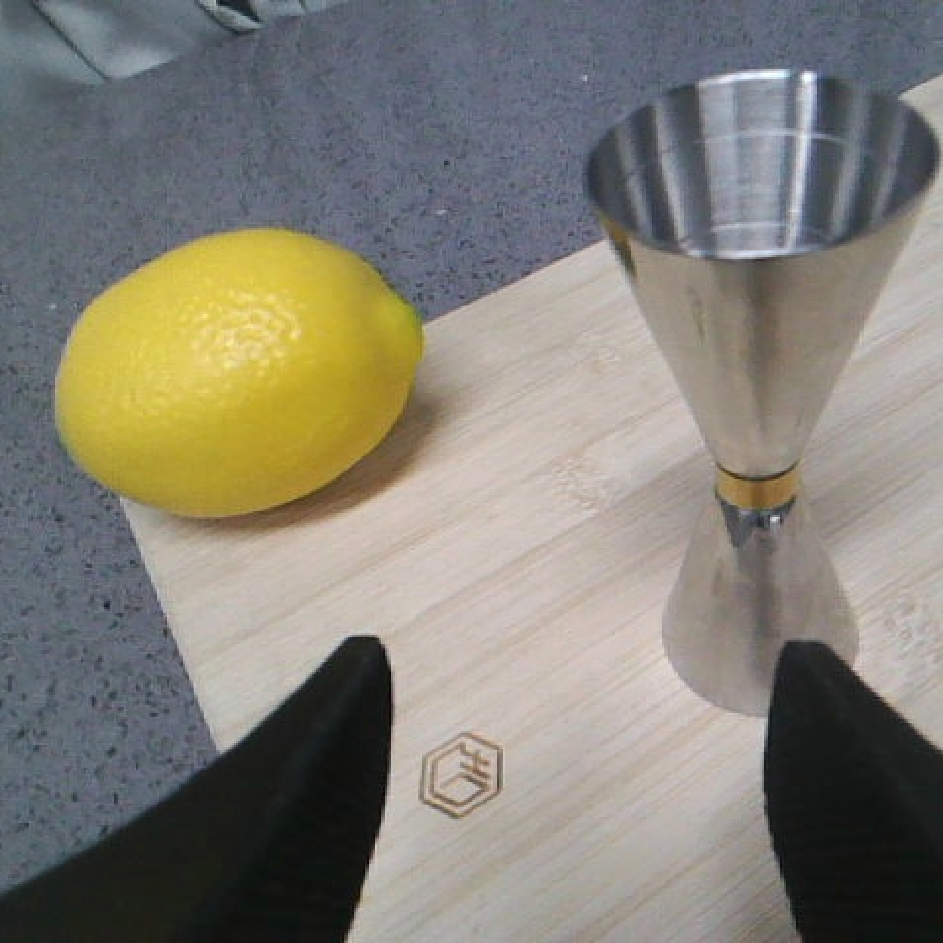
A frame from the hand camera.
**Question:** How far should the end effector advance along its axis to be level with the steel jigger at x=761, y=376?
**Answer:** Roughly 3.3 cm ahead of the tips.

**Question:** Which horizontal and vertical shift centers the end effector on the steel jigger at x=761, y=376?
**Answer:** Shift it 2.6 cm to the right and 3.1 cm up.

